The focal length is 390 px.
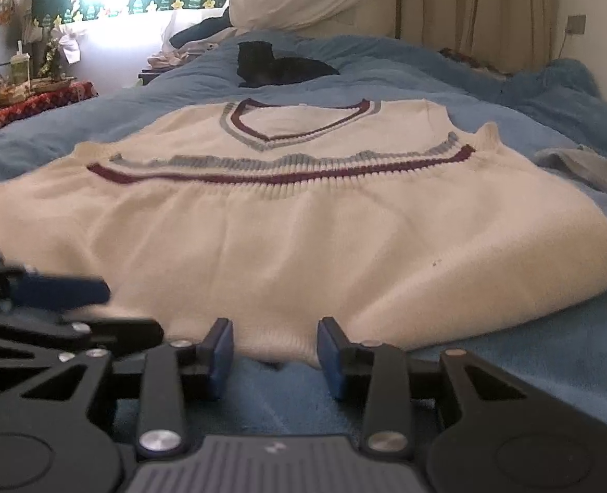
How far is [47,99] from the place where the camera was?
3.923ft

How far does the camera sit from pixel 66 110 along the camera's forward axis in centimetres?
55.0

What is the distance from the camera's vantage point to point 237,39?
56.38 inches

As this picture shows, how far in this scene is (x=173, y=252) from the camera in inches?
7.19

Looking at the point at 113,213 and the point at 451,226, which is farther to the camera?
the point at 113,213

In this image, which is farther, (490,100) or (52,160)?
(490,100)

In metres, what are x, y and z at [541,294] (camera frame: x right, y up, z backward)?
(0.090, -0.019, -0.125)

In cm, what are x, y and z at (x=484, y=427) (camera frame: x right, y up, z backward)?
(3.0, -3.0, -5.3)

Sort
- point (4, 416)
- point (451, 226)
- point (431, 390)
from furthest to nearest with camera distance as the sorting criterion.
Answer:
point (451, 226), point (431, 390), point (4, 416)

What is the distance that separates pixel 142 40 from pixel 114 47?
0.787 feet

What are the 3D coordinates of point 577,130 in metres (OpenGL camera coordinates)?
(0.752, 0.306, -0.817)

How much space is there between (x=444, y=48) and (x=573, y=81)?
0.70 meters

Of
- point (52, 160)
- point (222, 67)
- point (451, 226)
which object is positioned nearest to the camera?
point (451, 226)

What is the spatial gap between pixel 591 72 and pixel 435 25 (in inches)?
30.12

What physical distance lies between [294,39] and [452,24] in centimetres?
76.5

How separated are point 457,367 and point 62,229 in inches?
8.85

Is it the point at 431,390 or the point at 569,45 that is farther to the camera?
the point at 569,45

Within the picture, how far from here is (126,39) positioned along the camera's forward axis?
194.3cm

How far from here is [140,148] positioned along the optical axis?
0.36 m

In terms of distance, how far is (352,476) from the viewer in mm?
47

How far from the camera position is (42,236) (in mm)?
196

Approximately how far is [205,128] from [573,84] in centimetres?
134.1

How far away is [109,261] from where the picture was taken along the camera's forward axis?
19.4 cm
